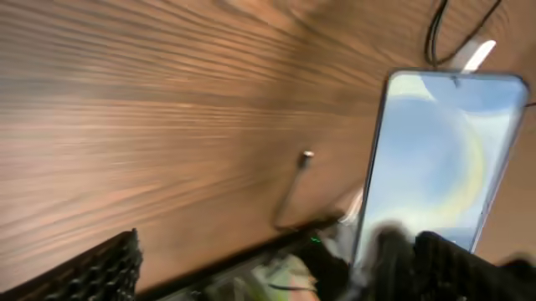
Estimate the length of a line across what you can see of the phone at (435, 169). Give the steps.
True size ≈ 7.8 cm
Endpoints: (371, 157), (499, 181)
Size in pixels = sqrt((499 - 371)^2 + (181 - 157)^2) = 130 px
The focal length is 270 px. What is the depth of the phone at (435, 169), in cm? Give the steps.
Depth = focal length * true size / size in pixels = 270 * 7.8 / 130 = 16.2 cm
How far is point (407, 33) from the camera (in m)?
0.30
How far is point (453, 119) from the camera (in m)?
0.16
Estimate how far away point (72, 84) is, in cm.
14.2
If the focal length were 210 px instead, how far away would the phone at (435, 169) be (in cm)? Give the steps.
Depth = focal length * true size / size in pixels = 210 * 7.8 / 130 = 12.6 cm
